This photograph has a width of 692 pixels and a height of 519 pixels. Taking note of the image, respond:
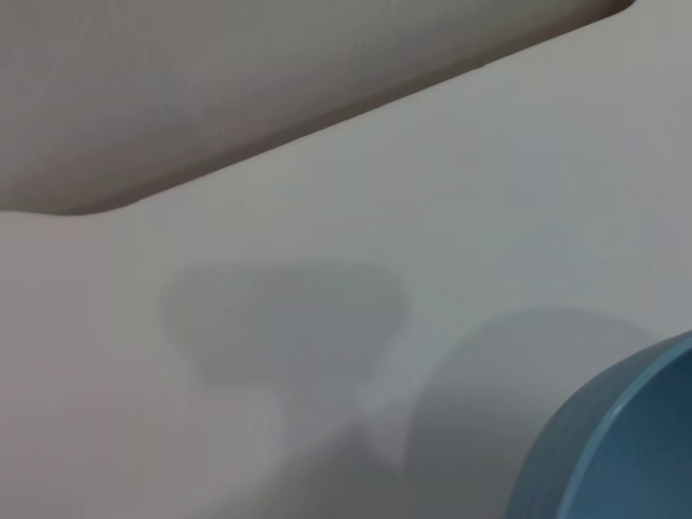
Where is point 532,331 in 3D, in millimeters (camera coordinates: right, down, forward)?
(82, 29, 281)

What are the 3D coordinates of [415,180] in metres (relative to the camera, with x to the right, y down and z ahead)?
(0.037, -0.039, 0.313)

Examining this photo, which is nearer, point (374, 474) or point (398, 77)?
point (374, 474)

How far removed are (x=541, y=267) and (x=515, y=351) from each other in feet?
0.141

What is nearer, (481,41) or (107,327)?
(107,327)

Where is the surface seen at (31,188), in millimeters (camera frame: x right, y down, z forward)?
(-145, -35, 314)

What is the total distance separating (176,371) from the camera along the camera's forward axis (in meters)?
0.265

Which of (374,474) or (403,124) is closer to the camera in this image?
(374,474)

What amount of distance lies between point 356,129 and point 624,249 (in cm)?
13.7

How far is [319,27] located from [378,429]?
185mm

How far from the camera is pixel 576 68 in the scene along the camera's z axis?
0.349 metres

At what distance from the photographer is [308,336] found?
0.275 metres

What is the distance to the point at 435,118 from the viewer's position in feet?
1.082

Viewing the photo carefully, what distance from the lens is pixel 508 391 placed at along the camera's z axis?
0.883ft

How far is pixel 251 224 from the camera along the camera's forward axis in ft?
0.975

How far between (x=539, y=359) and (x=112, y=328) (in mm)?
177

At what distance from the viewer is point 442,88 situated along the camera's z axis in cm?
33.9

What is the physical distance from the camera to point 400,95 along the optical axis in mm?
386

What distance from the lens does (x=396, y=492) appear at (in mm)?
249

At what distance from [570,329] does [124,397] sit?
18.6 centimetres
